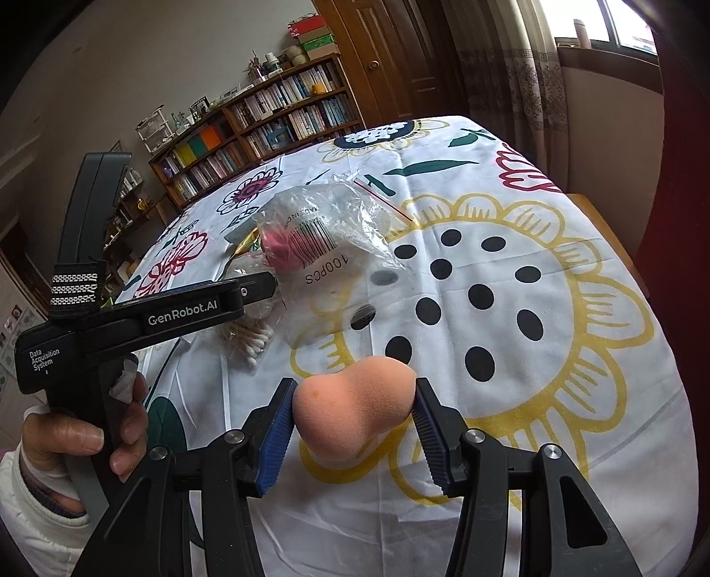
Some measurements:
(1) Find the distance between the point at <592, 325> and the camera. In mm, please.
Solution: Somewhere near 118 mm.
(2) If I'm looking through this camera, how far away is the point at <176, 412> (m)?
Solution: Roughly 0.182 m.
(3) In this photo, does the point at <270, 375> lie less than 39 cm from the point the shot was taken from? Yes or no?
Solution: Yes.
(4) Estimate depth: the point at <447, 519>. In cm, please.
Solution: I'd say 9.3 cm.
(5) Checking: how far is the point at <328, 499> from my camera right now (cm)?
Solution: The point at <328, 499> sits about 11.6 cm away.
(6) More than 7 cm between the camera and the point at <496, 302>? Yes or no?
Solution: Yes.
